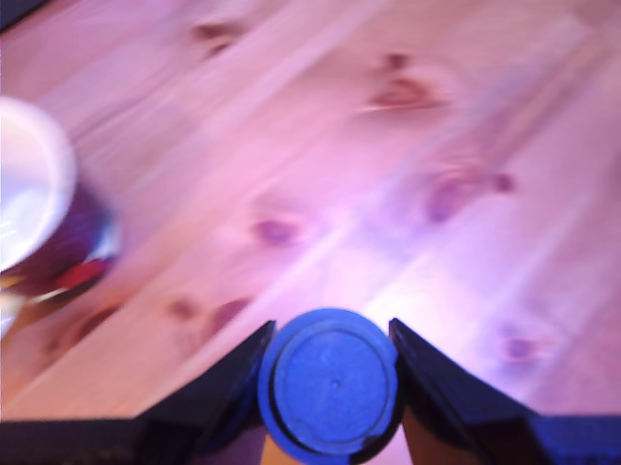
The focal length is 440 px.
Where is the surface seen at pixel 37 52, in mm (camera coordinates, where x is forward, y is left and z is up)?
(286, 176, 117)

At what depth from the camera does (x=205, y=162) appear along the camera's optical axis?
270mm

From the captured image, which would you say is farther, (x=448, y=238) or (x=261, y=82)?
(x=261, y=82)

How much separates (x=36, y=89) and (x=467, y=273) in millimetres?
288

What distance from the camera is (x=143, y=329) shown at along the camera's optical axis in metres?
0.237

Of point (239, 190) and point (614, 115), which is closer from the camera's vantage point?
point (239, 190)

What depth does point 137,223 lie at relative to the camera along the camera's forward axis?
25.5 cm

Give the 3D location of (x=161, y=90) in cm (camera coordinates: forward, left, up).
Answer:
(28.3, 9.5, 9.1)

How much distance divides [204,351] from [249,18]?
0.732ft

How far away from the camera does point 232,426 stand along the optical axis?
0.090m

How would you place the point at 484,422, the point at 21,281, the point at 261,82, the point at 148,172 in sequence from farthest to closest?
the point at 261,82 → the point at 148,172 → the point at 21,281 → the point at 484,422

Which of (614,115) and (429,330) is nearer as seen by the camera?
(429,330)

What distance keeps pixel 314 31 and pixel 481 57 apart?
0.118 meters

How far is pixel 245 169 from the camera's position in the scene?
27.1cm

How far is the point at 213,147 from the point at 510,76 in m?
0.208

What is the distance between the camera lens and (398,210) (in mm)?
269

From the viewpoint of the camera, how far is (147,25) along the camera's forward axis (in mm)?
298

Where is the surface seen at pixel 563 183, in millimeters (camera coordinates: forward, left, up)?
(283, -162, 32)

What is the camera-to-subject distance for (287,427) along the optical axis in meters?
0.092

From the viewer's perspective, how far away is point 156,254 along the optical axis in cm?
25.0

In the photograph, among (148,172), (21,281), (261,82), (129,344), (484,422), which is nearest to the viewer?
(484,422)

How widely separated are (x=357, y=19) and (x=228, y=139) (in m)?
0.130
